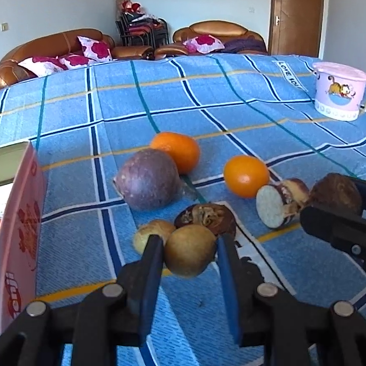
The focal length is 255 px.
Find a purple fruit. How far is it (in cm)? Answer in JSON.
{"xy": [149, 180], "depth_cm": 17.3}
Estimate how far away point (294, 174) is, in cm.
23.3
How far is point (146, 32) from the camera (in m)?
3.323
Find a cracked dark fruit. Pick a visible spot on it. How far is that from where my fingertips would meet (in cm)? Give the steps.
Where the fingertips would meet: pixel (189, 244), depth ≈ 13.1 cm
Cracked dark fruit: pixel (206, 218), depth ≈ 16.0 cm
Forward = object depth − fingertip depth = 16.0 − 13.1 = 2.9 cm
Right of the fingertips ≈ 1.1 cm
Down from the fingertips ≈ -0.9 cm
Distance = √(forward² + right² + down²) = √(2.9² + 1.1² + (-0.9)²) = 3.2 cm
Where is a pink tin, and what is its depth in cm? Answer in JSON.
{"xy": [16, 226], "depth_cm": 13.5}
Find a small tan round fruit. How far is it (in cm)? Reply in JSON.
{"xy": [190, 254], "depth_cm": 11.2}
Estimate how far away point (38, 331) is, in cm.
5.4
